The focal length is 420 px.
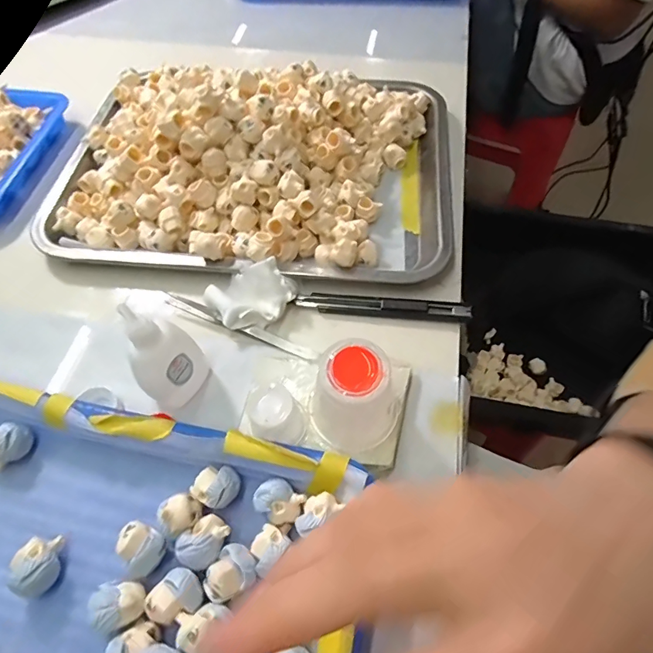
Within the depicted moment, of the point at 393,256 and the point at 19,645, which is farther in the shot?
the point at 393,256

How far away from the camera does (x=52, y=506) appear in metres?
0.26

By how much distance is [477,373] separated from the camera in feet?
1.82

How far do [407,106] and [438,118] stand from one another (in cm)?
3.9

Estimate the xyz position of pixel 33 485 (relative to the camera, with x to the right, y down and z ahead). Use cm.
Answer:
(-18.2, 9.9, 26.3)

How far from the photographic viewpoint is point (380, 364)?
0.770 ft

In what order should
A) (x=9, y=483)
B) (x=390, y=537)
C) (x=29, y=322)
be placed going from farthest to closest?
(x=29, y=322)
(x=9, y=483)
(x=390, y=537)

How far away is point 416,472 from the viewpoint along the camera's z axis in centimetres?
27.1

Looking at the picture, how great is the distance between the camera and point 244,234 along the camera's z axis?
0.34 m

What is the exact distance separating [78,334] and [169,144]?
169mm

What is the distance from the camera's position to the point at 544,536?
0.429 feet

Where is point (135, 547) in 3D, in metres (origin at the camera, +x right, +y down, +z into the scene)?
(-0.105, 0.121, 0.232)

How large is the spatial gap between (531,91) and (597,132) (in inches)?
7.42

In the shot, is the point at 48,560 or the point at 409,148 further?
the point at 409,148

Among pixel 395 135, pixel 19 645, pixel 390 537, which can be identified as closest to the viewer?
pixel 390 537

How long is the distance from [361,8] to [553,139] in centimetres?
58.7

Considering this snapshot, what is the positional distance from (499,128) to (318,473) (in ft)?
3.11

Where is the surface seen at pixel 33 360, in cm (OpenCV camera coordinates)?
(-22.1, 2.6, 31.8)

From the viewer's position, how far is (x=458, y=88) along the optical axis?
468 mm

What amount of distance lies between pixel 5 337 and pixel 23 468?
0.382ft

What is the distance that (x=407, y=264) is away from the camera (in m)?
0.35

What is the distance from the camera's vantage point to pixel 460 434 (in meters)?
0.28
